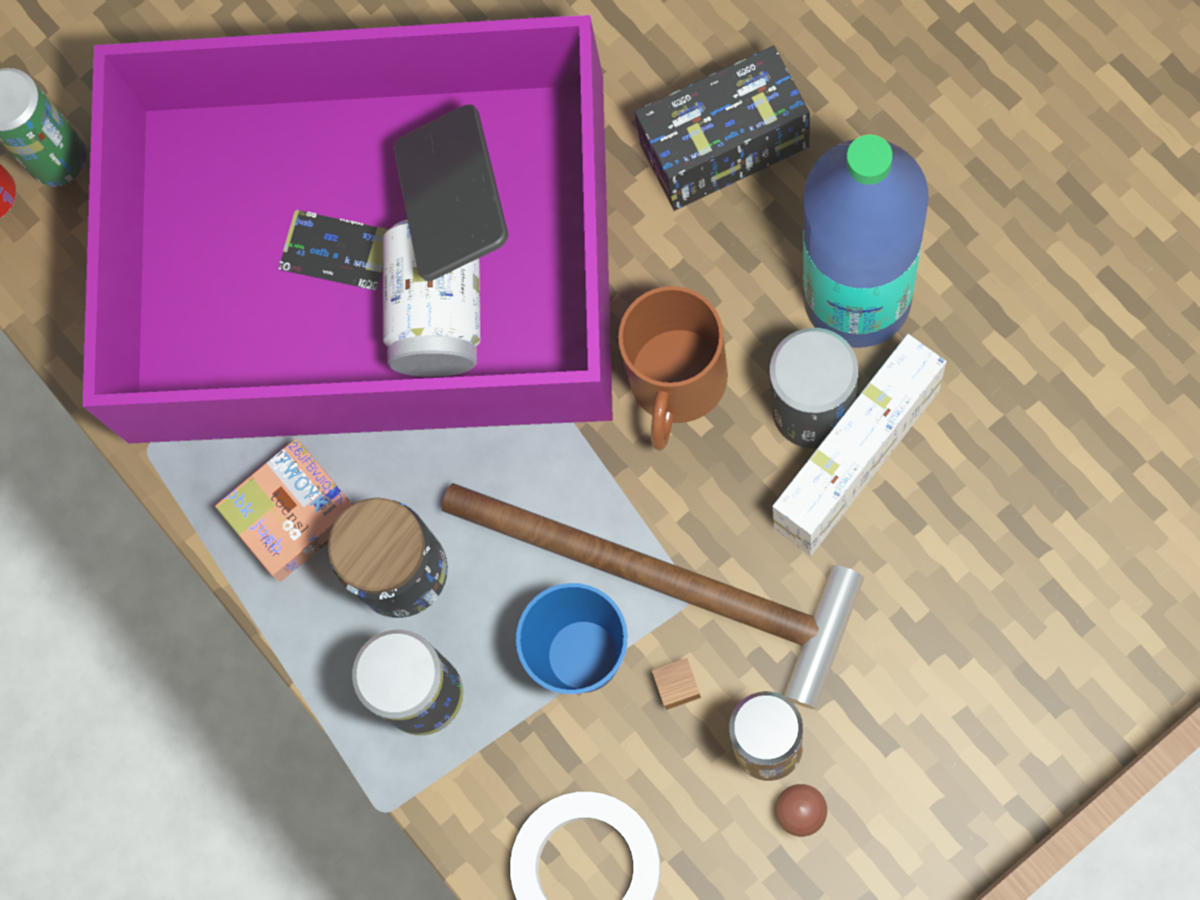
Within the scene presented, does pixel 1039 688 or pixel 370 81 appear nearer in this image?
pixel 1039 688

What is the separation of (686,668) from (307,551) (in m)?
0.32

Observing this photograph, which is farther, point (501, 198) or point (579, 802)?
point (501, 198)

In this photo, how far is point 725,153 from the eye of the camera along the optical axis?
1.75 meters

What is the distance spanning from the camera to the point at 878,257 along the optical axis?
156.1 cm

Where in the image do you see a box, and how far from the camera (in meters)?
[724,127], 1.751 meters

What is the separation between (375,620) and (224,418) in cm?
20.0

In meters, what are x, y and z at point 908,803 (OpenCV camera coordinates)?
(0.236, 0.271, 1.689)

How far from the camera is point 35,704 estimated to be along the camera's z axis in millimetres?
2489

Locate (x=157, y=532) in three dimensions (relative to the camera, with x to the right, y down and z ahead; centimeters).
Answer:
(-50.7, 9.5, 252.5)

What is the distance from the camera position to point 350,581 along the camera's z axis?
165.2 cm

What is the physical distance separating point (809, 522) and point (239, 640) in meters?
1.01

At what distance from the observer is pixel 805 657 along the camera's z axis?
5.570ft

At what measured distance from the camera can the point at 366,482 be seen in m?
1.79

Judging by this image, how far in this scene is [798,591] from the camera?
173.5 centimetres

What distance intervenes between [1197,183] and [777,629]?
50.3 cm

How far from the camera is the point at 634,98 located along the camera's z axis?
184.6 cm
